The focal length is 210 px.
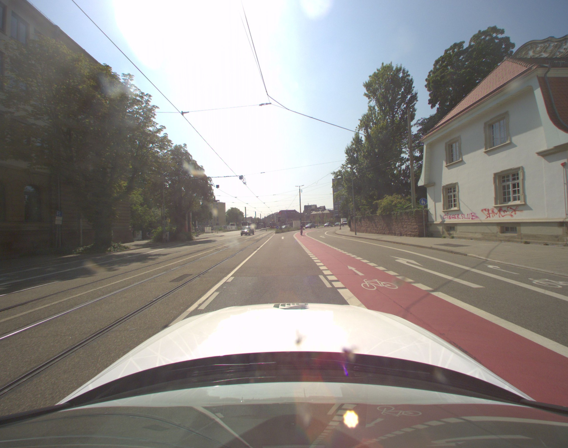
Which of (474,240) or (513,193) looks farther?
(474,240)

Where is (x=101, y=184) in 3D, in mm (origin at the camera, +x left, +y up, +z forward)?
(13969, 2835, 15927)

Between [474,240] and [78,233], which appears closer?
[474,240]

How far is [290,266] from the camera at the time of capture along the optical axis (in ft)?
25.5

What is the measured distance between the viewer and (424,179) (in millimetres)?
17431

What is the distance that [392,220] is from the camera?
864 inches

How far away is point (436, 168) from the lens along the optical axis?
16.7 meters

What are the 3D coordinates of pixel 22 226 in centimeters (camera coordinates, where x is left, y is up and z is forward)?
(2018, -32, 1618)

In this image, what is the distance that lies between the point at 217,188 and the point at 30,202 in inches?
636

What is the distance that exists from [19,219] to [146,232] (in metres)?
19.0

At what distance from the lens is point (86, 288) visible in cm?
563

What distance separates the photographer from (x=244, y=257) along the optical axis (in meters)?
10.5

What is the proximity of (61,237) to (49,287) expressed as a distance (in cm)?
1793

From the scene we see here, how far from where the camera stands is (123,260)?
36.8 ft

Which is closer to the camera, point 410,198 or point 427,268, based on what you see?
point 427,268

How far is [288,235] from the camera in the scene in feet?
106

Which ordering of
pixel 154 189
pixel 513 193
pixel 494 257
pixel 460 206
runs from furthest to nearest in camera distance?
1. pixel 154 189
2. pixel 460 206
3. pixel 513 193
4. pixel 494 257

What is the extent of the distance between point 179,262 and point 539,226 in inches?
666

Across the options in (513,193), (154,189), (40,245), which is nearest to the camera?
(513,193)

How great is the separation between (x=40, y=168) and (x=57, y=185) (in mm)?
3970

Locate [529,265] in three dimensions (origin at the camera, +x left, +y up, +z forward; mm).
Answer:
(-7653, -1355, 6743)

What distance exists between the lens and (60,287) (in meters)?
5.97

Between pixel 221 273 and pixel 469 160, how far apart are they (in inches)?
647
